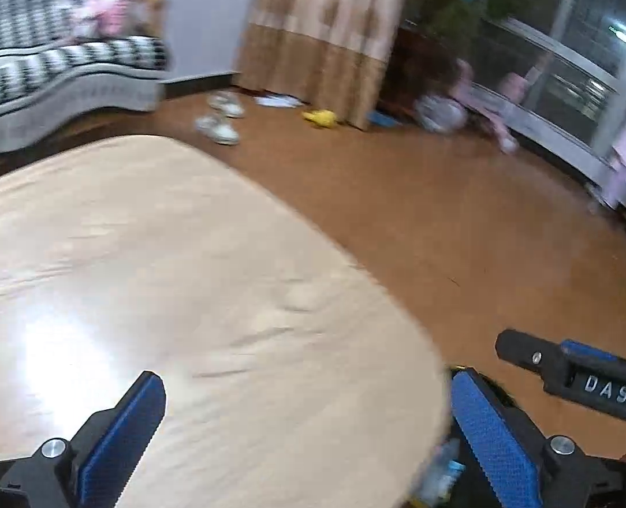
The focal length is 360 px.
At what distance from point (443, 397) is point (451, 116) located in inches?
91.64

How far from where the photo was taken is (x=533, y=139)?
99.39 inches

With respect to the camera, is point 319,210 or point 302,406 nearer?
point 302,406

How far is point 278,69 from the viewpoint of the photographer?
1.893 metres

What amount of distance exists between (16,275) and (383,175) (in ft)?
4.618

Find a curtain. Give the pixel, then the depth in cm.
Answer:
(332,3), 153.6 cm

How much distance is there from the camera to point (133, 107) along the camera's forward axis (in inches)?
34.28

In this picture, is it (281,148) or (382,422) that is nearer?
(382,422)

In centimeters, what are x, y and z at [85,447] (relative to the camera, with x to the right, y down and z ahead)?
(-5.3, 4.5, 6.1)

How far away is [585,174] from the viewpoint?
235.8cm

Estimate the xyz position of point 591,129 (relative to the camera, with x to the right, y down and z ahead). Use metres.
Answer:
(2.365, -1.104, 2.195)

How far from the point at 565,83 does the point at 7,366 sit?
3.406m

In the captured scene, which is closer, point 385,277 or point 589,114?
point 385,277

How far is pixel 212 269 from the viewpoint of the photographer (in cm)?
27.6

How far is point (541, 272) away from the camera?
121.3cm

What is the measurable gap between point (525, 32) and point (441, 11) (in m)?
1.068

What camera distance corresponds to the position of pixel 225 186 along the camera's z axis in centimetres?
37.0

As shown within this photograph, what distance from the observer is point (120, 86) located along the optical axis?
806mm
